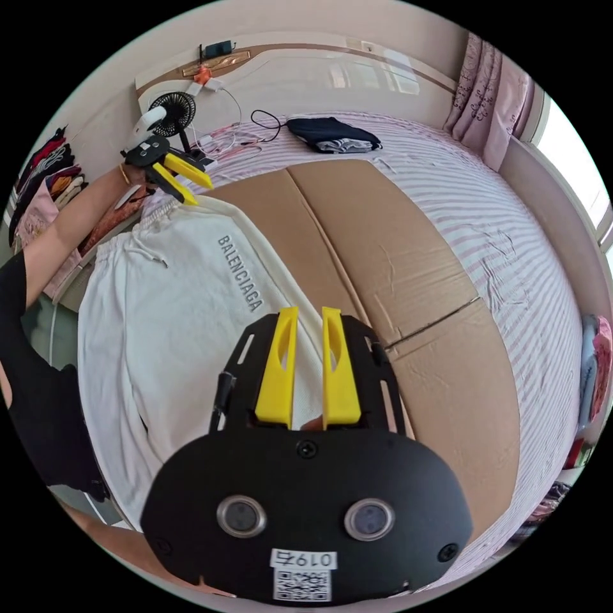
<question>Guess how far the spot at <411, 317> is from the lens.</question>
<answer>257 mm, roughly.</answer>
<question>Give an estimate of the distance between the spot at <408, 281> and the spot at <220, 235>.</question>
<answer>~353 mm</answer>
<question>How far does the spot at <218, 293> lie from the point of view of this shot?</question>
<answer>The spot at <218, 293> sits about 259 mm away.</answer>
<question>Could you work out the distance between the spot at <218, 293> and the spot at <329, 288>?</question>
<answer>About 174 mm apart.</answer>
<question>How far away from the viewer does the spot at <408, 281> sit?</question>
<answer>That's 279 mm.</answer>
<question>How far is it from the spot at <194, 368> over to the spot at <411, 317>?</question>
<answer>340 mm or so.</answer>
<question>I want to know how far the spot at <420, 386> is from the camera.</question>
<answer>Approximately 220 mm.</answer>
